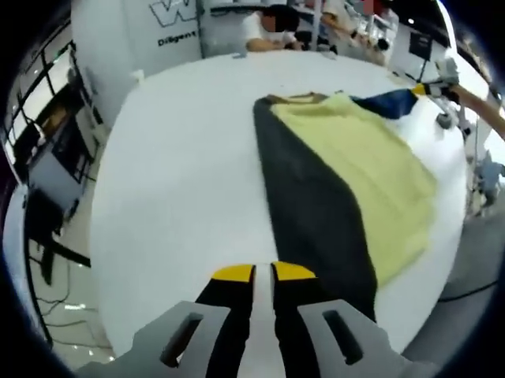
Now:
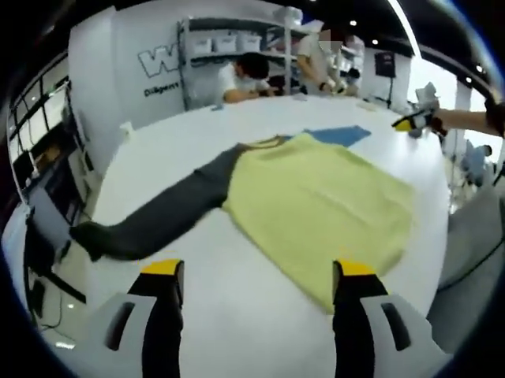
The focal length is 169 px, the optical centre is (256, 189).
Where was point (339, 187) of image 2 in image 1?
[375, 163]
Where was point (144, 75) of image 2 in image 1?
[158, 25]
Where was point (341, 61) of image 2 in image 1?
[373, 29]
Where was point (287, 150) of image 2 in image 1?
[323, 110]
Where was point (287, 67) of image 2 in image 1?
[315, 24]
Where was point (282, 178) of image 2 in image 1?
[319, 141]
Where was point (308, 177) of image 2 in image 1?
[346, 145]
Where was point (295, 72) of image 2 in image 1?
[323, 31]
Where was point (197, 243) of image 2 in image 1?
[221, 211]
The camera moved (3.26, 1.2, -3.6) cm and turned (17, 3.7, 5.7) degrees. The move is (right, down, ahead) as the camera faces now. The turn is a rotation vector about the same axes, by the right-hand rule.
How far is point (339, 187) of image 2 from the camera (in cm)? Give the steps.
Same point in image 1: (375, 163)
Lens distortion: too large to triangulate
Depth: about 29.1 cm
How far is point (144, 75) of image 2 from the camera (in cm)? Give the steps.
Same point in image 1: (158, 25)
Lens distortion: too large to triangulate
Depth: about 156.3 cm
